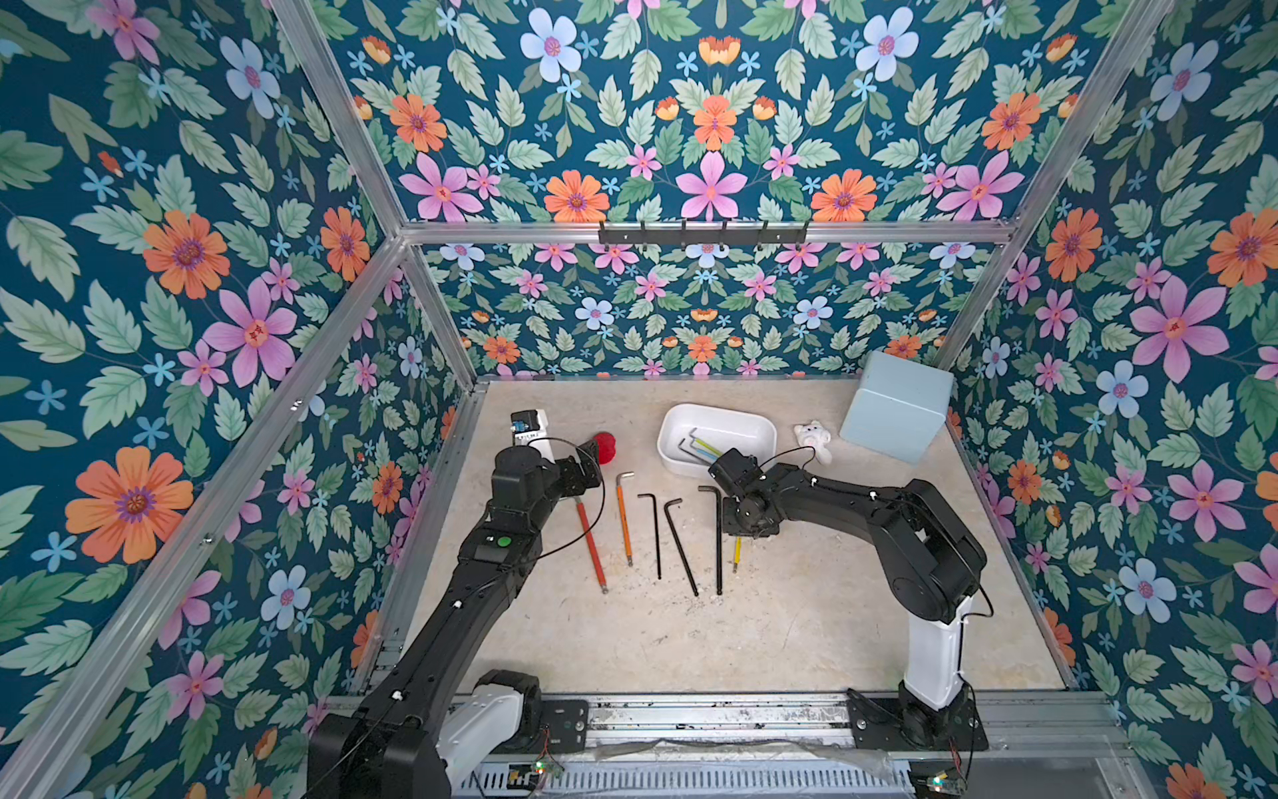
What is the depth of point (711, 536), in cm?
95.6
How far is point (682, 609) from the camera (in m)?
0.871
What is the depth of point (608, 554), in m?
0.938
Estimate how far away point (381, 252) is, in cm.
90.4
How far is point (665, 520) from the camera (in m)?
0.981
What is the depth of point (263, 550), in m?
0.675
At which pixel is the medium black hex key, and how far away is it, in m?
(679, 542), 0.951 m
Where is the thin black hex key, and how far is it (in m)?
(639, 495), 1.016 m
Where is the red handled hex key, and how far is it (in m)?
(604, 588), 0.893 m
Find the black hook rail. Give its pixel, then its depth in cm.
(682, 237), 94.5 cm
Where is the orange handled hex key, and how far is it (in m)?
(626, 473), 1.046 m
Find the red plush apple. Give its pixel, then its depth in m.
(604, 441), 1.092 m
